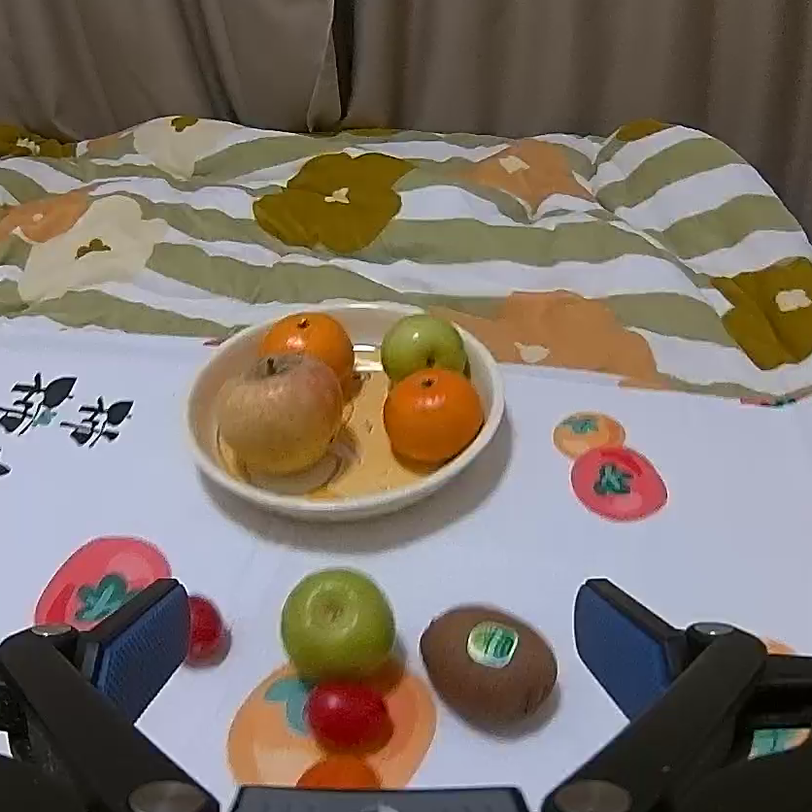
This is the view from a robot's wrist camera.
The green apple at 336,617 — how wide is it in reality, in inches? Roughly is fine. 2 in
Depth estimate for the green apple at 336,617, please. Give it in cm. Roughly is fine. 31 cm
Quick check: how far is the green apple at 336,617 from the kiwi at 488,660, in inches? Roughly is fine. 3 in
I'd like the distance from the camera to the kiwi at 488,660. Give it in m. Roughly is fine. 0.29 m
